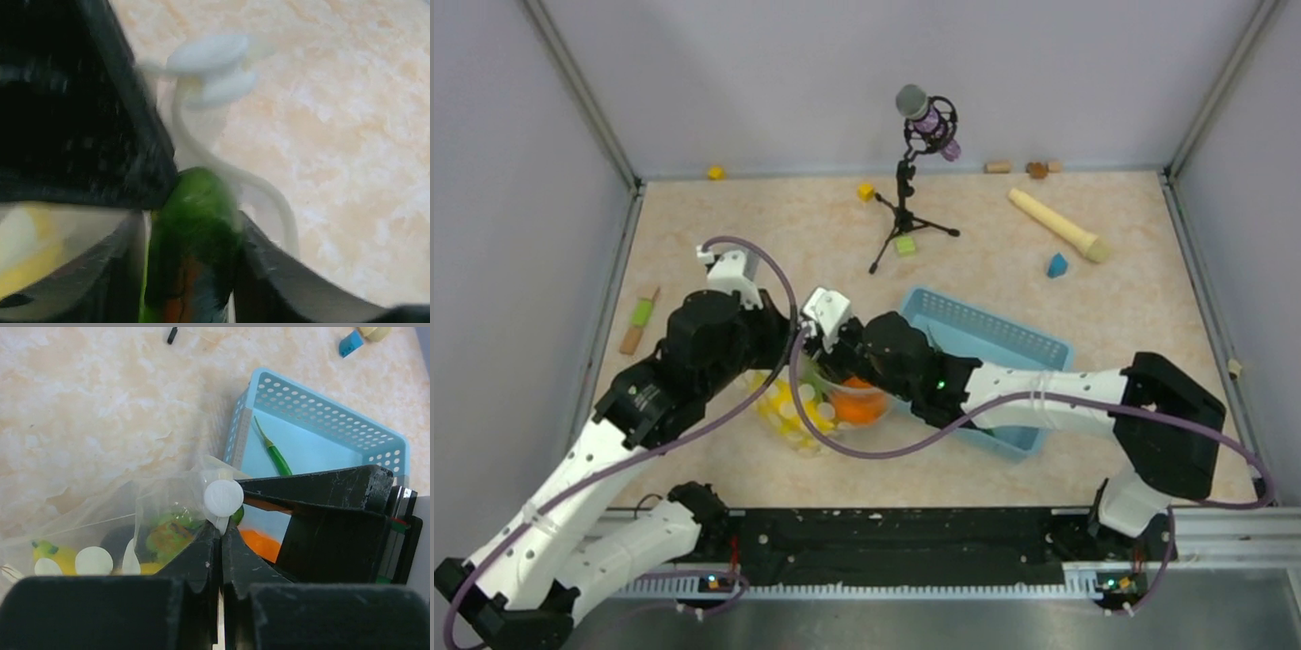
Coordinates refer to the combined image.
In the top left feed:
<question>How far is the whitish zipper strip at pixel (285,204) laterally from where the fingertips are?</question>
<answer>right by 8.1 cm</answer>
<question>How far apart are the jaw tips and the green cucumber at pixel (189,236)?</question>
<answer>about 5.2 cm</answer>
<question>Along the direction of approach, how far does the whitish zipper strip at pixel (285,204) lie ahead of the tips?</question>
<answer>about 12.9 cm</answer>
